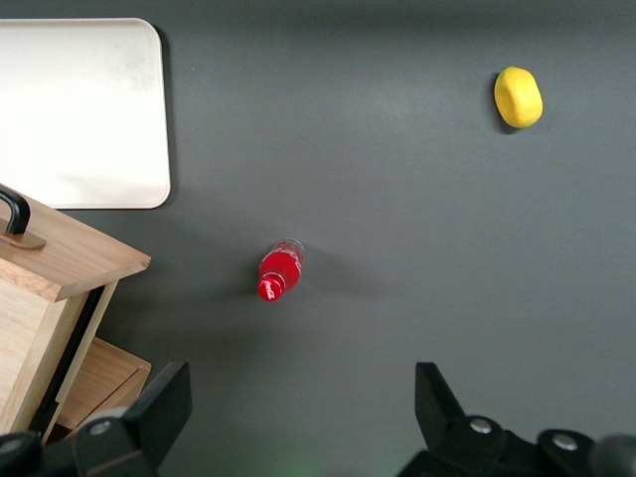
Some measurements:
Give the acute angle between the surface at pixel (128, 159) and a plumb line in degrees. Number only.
89
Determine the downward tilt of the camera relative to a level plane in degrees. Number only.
81
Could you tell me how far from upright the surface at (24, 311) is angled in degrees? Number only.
75
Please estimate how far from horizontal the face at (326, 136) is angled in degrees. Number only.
0
